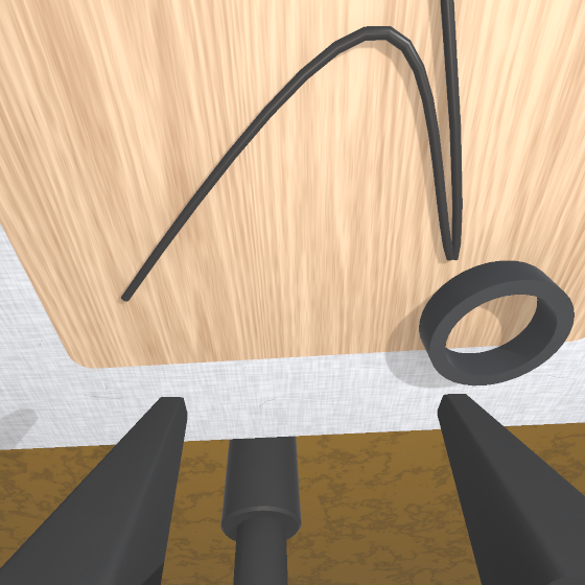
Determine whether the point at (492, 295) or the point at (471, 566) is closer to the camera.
point at (492, 295)
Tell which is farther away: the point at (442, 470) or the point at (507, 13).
point at (442, 470)
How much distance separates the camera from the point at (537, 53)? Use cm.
19.1
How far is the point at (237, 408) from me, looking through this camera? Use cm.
33.9
